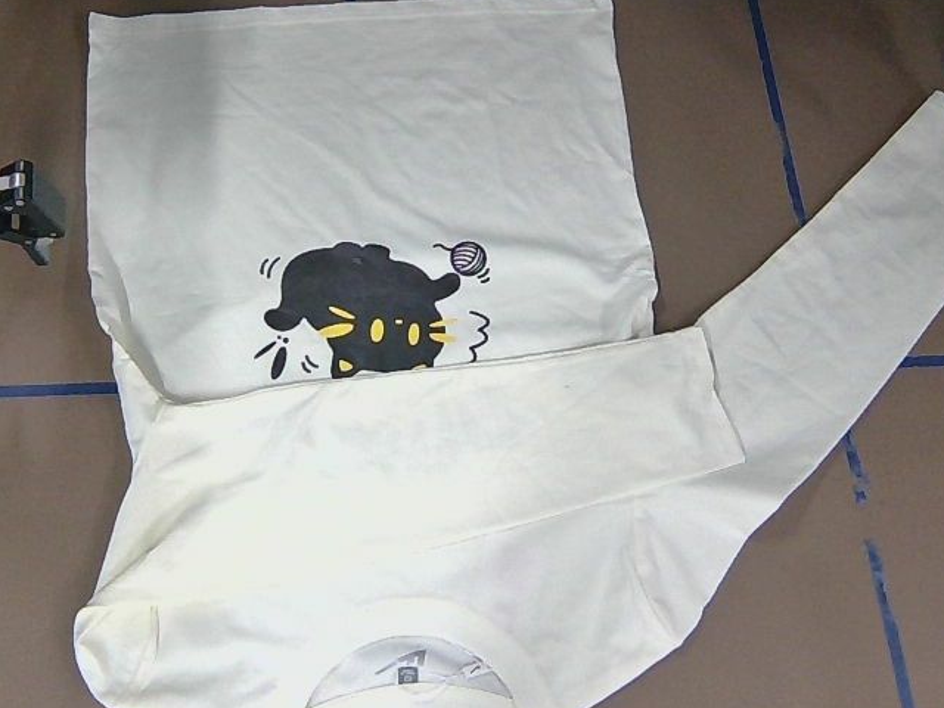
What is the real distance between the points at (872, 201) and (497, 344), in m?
0.373
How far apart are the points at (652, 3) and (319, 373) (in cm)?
49.8
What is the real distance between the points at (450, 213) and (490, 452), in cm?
21.3
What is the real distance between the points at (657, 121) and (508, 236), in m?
0.191
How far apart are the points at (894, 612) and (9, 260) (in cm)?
76.2
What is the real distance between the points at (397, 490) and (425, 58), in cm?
40.9
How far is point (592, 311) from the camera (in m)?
0.867
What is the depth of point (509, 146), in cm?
92.8
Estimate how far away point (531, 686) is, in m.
0.735
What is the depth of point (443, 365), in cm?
83.7
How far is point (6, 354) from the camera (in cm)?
83.0
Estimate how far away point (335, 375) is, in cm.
83.0
